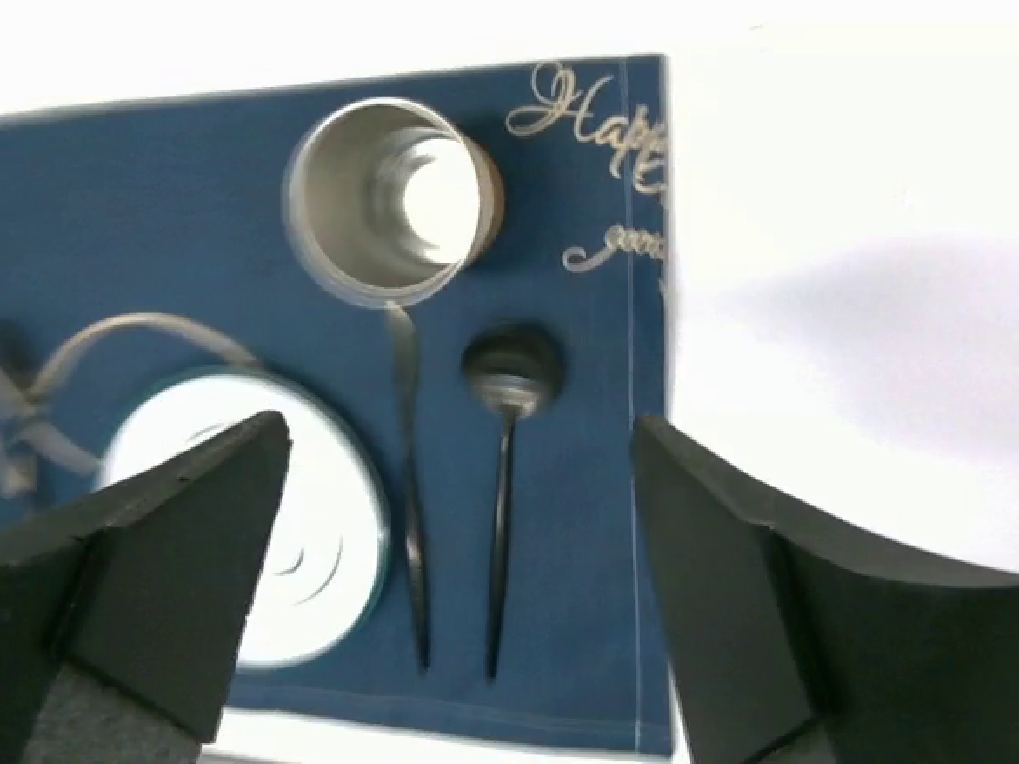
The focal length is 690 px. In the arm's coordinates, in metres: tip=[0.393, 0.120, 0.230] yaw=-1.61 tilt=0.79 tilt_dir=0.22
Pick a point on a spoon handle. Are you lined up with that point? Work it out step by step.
Spoon handle: at (499, 545)
Spot straight below the gripper: (573, 334)
Gap right in the picture ≈ -0.038 m
Gap up in the picture ≈ -0.118 m
Picture right, in the arm's axes = (cos(yaw), sin(yaw)) = (cos(-1.61), sin(-1.61)) = (-0.039, -0.999)
Picture up, in the arm's axes = (-sin(yaw), cos(yaw)) = (0.999, -0.039)
Move = gap right × picture right + gap up × picture up = -0.038 × (-0.039, -0.999) + (-0.118) × (0.999, -0.039) = (-0.116, 0.043) m
Goal = tip + move = (0.393, 0.120) + (-0.116, 0.043) = (0.277, 0.163) m
Length of the move = √((-0.116)² + 0.043²) = 0.124 m
Lined up (within 0.02 m)? 0.124 ≥ 0.02, so no
